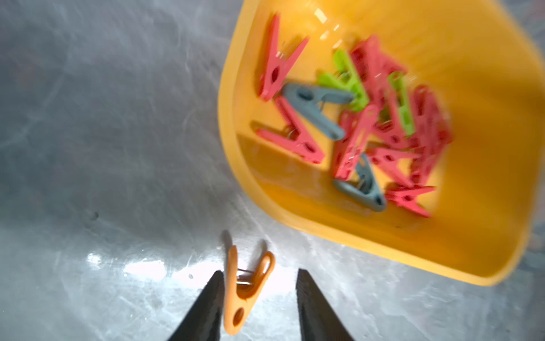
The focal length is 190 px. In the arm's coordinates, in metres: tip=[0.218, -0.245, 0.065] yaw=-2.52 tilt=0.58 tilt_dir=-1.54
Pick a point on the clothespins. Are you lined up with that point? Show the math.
Clothespins: pixel (353, 133)
Where the gripper would land: (240, 243)
Offset right in the image ≈ 0.083 m
Offset up in the image ≈ 0.078 m
Image right, in the arm's axes = (cos(yaw), sin(yaw)) = (cos(-2.52), sin(-2.52)) = (-0.813, -0.582)
Image up, in the arm's axes = (-sin(yaw), cos(yaw)) = (0.582, -0.813)
Move = offset right × image right + offset up × image up = 0.083 × (-0.813, -0.582) + 0.078 × (0.582, -0.813) = (-0.022, -0.112) m
Goal = tip + move = (0.218, -0.245) + (-0.022, -0.112) = (0.196, -0.357) m
Length of the move = √((-0.022)² + (-0.112)²) = 0.114 m
Lined up (within 0.02 m)? 0.114 ≥ 0.02, so no
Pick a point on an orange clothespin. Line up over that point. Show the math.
Orange clothespin: pixel (239, 295)
Where the gripper would land: (240, 243)
Offset right in the image ≈ -0.004 m
Offset up in the image ≈ -0.029 m
Image right, in the arm's axes = (cos(yaw), sin(yaw)) = (cos(-2.52), sin(-2.52)) = (-0.813, -0.582)
Image up, in the arm's axes = (-sin(yaw), cos(yaw)) = (0.582, -0.813)
Move = offset right × image right + offset up × image up = -0.004 × (-0.813, -0.582) + (-0.029) × (0.582, -0.813) = (-0.014, 0.026) m
Goal = tip + move = (0.218, -0.245) + (-0.014, 0.026) = (0.204, -0.219) m
Length of the move = √((-0.014)² + 0.026²) = 0.030 m
Lined up to begin with (within 0.02 m)? 0.030 ≥ 0.02, so no
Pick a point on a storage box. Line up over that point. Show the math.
Storage box: pixel (486, 147)
Where the gripper would land: (240, 243)
Offset right in the image ≈ 0.203 m
Offset up in the image ≈ 0.069 m
Image right, in the arm's axes = (cos(yaw), sin(yaw)) = (cos(-2.52), sin(-2.52)) = (-0.813, -0.582)
Image up, in the arm's axes = (-sin(yaw), cos(yaw)) = (0.582, -0.813)
Move = offset right × image right + offset up × image up = 0.203 × (-0.813, -0.582) + 0.069 × (0.582, -0.813) = (-0.125, -0.174) m
Goal = tip + move = (0.218, -0.245) + (-0.125, -0.174) = (0.093, -0.419) m
Length of the move = √((-0.125)² + (-0.174)²) = 0.214 m
Lined up to begin with (within 0.02 m)? 0.214 ≥ 0.02, so no
